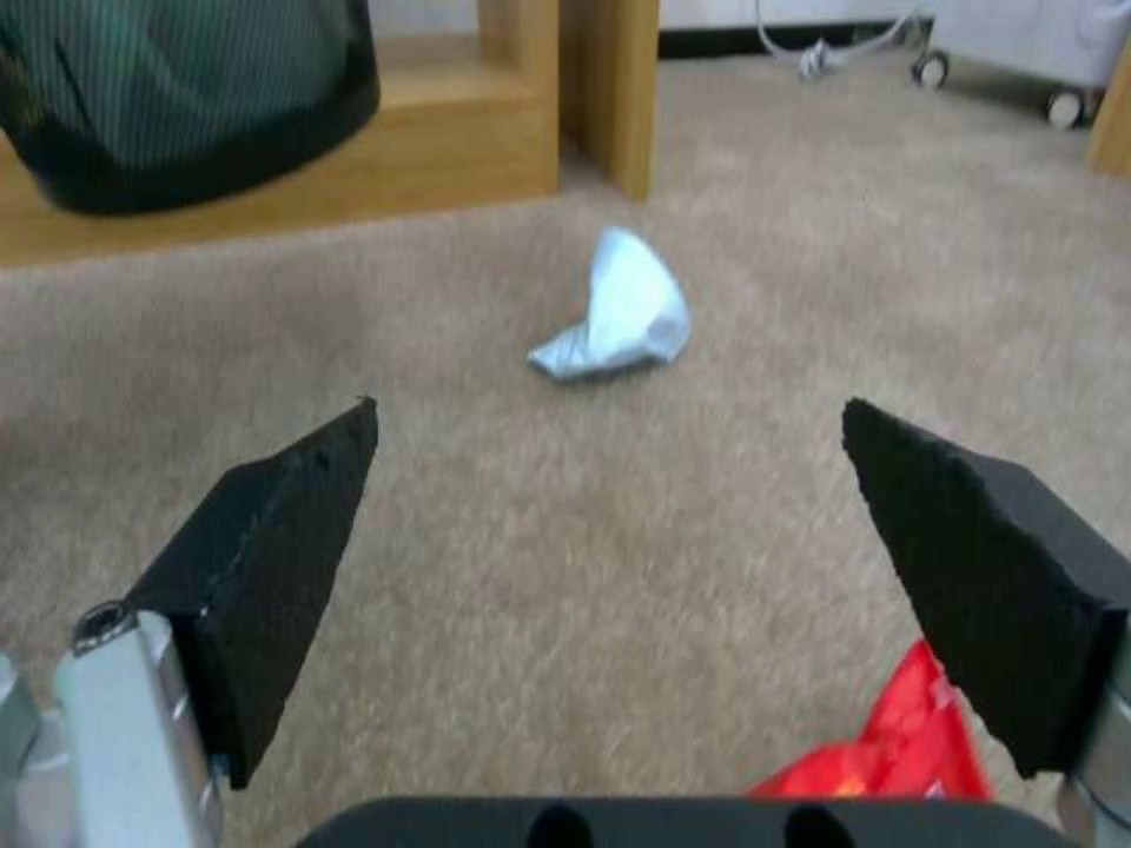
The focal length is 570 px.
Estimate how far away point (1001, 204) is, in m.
0.690
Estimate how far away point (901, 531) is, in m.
0.107
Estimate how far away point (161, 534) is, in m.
0.328
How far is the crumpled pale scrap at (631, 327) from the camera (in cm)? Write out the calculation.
True span ~ 8.0 cm
Edge pixels: (588, 302), (677, 355)
Span in pixels = sqrt((677 - 588)**2 + (355 - 302)**2) = 104 px
Depth = focal length * true span / span in pixels = 570 * 8.0 / 104 = 43.8 cm
